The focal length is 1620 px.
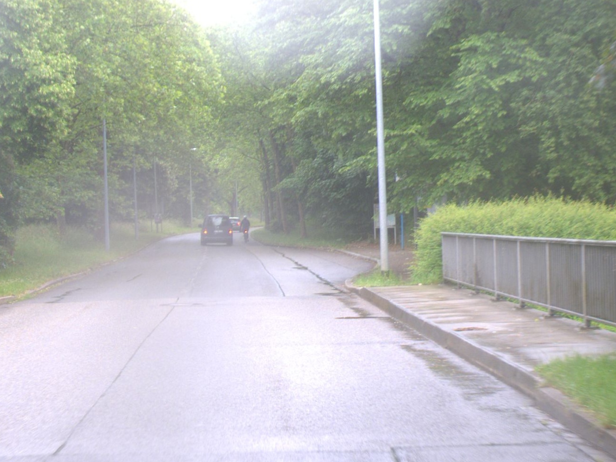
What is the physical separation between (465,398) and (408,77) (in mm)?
27399

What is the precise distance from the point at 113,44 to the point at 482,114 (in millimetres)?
15948

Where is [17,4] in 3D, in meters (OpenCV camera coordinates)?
(-7.56, -5.87, 42.48)

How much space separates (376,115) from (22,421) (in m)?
27.0

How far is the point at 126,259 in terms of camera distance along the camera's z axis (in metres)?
61.5

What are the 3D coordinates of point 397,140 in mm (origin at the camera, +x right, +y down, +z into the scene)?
(1913, -1917, 34474)

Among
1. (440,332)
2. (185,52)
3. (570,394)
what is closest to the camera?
(570,394)

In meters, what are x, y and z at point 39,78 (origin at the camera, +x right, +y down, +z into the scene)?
(-6.91, -3.89, 41.89)

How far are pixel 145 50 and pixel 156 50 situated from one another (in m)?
0.33

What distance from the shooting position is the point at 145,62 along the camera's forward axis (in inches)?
2022

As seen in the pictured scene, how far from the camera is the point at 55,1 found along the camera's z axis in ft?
149

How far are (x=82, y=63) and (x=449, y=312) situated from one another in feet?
72.9

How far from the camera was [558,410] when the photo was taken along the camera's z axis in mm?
12850

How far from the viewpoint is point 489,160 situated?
36.5m

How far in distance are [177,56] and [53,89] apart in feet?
36.3

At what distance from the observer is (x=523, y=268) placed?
77.2ft

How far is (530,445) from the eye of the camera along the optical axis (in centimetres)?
1081

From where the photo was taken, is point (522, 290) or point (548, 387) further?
point (522, 290)

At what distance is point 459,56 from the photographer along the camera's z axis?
126 feet

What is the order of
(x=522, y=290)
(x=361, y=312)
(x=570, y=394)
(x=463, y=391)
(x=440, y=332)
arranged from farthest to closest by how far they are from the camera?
1. (x=361, y=312)
2. (x=522, y=290)
3. (x=440, y=332)
4. (x=463, y=391)
5. (x=570, y=394)

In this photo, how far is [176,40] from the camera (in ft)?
172

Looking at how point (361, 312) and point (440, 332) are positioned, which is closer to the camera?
point (440, 332)

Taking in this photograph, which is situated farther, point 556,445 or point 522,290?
point 522,290
